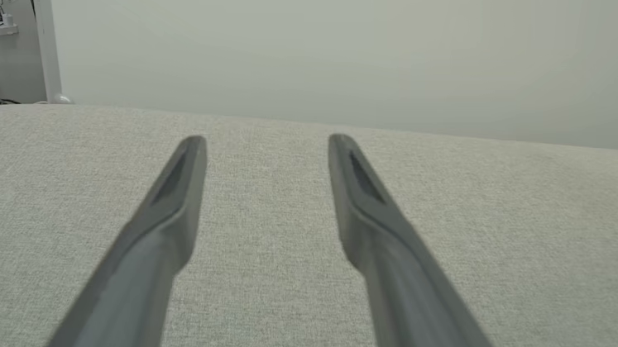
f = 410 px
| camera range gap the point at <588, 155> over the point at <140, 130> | 157mm. |
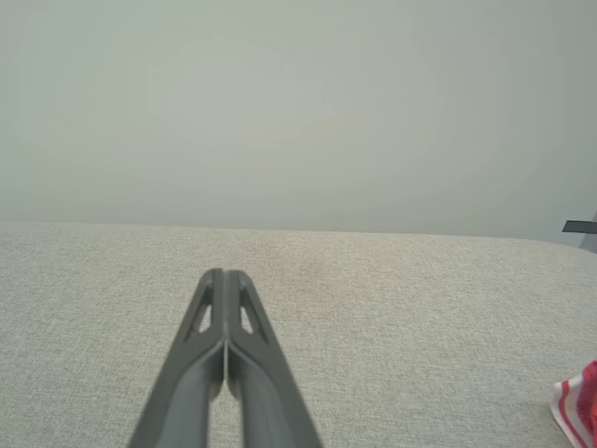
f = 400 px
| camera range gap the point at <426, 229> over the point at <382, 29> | 141mm. |
